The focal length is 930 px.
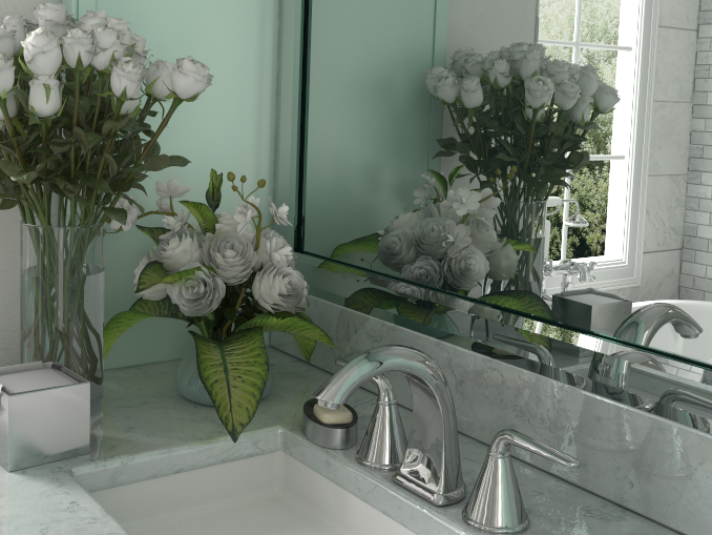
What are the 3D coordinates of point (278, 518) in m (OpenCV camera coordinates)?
(-0.12, 0.37, 1.41)

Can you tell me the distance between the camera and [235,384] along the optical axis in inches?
55.4

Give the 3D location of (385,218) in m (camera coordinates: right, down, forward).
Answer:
(0.05, -0.09, 1.61)

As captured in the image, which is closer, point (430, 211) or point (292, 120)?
point (430, 211)

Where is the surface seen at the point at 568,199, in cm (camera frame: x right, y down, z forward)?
(29, -9, 129)

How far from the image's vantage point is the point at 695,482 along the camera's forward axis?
3.81 feet

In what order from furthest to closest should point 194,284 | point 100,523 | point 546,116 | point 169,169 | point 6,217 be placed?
point 169,169
point 6,217
point 194,284
point 546,116
point 100,523

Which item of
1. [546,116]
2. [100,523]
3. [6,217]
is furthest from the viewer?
[6,217]

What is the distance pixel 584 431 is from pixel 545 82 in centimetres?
48

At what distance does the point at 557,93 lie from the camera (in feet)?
4.22

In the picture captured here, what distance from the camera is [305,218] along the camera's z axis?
181cm

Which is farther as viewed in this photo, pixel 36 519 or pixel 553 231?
pixel 553 231

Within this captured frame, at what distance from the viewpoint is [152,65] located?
5.00ft

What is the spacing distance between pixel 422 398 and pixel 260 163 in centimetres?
75

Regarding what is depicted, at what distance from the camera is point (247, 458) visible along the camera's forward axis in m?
1.45

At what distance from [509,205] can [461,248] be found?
4.9 inches

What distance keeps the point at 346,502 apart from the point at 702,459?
483 millimetres

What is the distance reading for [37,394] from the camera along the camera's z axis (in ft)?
4.13

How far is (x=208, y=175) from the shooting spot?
5.81ft

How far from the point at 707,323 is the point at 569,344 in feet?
0.66

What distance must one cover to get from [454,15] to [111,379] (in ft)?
2.84

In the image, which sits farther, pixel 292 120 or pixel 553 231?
pixel 292 120

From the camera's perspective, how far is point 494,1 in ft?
4.47
